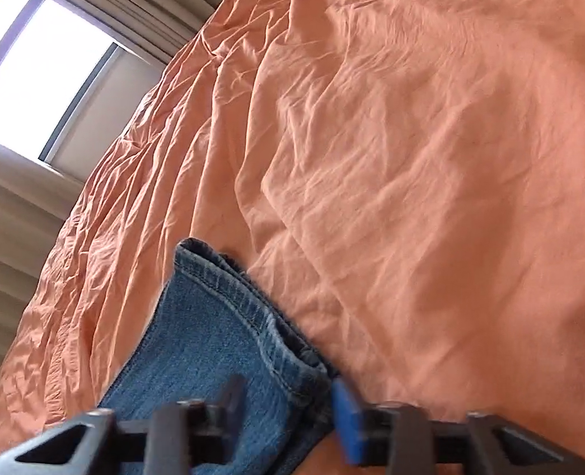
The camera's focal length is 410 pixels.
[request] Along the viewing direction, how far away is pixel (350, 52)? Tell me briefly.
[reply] Estimated at 27.3 cm.
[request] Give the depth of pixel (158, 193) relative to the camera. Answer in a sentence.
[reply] The depth is 41.3 cm.
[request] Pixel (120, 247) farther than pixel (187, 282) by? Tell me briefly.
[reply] Looks like 19.9 cm.
